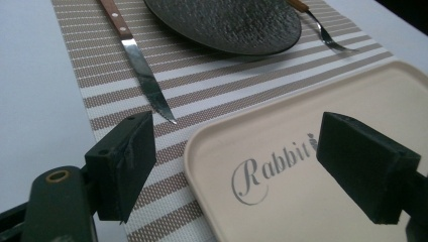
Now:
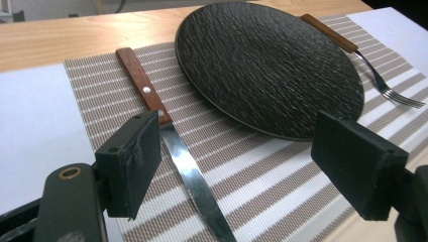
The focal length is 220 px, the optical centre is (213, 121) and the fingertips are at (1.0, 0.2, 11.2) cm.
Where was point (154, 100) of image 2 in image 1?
[120, 21]
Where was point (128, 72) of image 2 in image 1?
[102, 4]
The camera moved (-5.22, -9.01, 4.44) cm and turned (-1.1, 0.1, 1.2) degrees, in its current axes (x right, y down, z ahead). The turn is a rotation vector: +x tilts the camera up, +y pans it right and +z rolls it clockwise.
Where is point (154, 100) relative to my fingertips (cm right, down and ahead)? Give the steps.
In image 1: (120, 21)
Lens distortion: small
Without the rotation = (120, 21) rotated by (1.1, -0.1, -1.2) degrees = (117, 18)
Disparity in y = 18 - 100 = -82 px
Pixels from centre = 18 - 121 = -103 px
Depth = (focal length · move down - pixels from centre · move ahead) / disparity = (220 · (-9.01) - (-103) · 4.44) / (-82) = (-1982.2 - (-457.32)) / (-82) = -1524.88 / (-82) = 18.6 cm
Right of the camera = (x - centre x) · depth / focal length = (154 - 213) · 18.6 / 220 = -5.0 cm
Down from the camera = (y - centre y) · depth / focal length = (100 - 121) · 18.6 / 220 = -1.8 cm
Offset = (right, down, depth) - fingertips = (-5.0, -1.8, 18.6) - (1.0, 0.2, 11.2) = (-6.0, -2.0, 7.4) cm
Between the fingers? no
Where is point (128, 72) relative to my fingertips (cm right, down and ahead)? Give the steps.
In image 1: (102, 4)
Lens distortion: small
Without the rotation = (102, 4) rotated by (1.1, -0.1, -1.2) degrees = (98, 1)
Disparity in y = 1 - 72 = -71 px
Pixels from centre = 1 - 121 = -120 px
Depth = (focal length · move down - pixels from centre · move ahead) / disparity = (220 · (-9.01) - (-120) · 4.44) / (-71) = (-1982.2 - (-532.8)) / (-71) = -1449.4 / (-71) = 20.4 cm
Right of the camera = (x - centre x) · depth / focal length = (128 - 213) · 20.4 / 220 = -7.9 cm
Down from the camera = (y - centre y) · depth / focal length = (72 - 121) · 20.4 / 220 = -4.5 cm
Offset = (right, down, depth) - fingertips = (-7.9, -4.5, 20.4) - (1.0, 0.2, 11.2) = (-8.9, -4.7, 9.2) cm
Between the fingers? no
